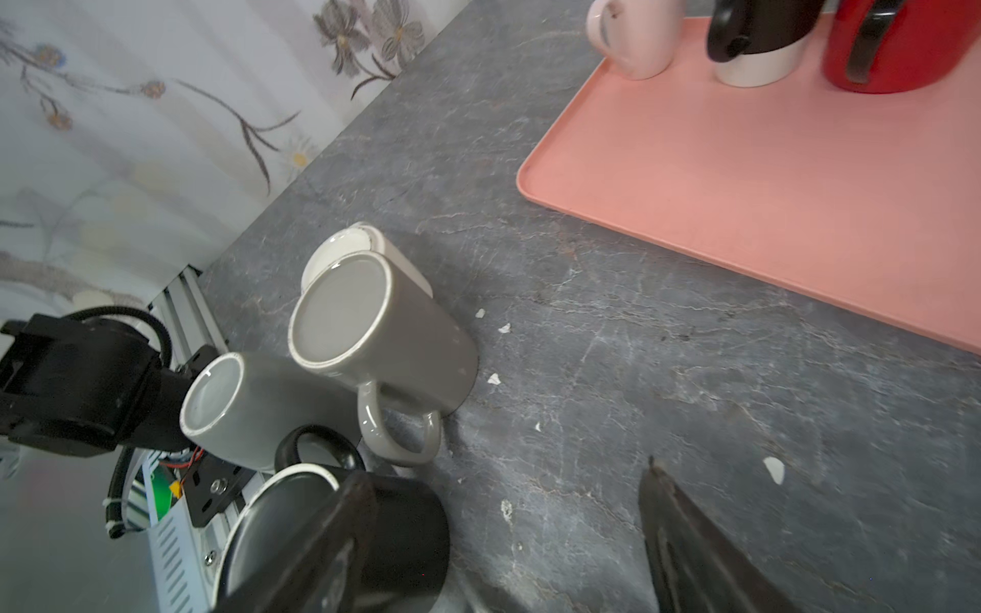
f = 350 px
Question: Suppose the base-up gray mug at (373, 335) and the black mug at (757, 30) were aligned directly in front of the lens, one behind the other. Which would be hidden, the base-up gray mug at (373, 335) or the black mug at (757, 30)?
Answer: the black mug

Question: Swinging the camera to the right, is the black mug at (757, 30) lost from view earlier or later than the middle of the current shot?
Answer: later

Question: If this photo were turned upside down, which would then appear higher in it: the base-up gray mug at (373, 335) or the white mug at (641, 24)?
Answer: the base-up gray mug

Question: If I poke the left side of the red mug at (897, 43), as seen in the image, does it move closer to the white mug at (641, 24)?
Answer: no

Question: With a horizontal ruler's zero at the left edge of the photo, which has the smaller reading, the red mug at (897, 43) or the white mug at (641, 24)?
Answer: the white mug

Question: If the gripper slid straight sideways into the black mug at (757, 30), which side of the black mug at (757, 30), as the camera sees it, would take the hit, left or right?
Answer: left

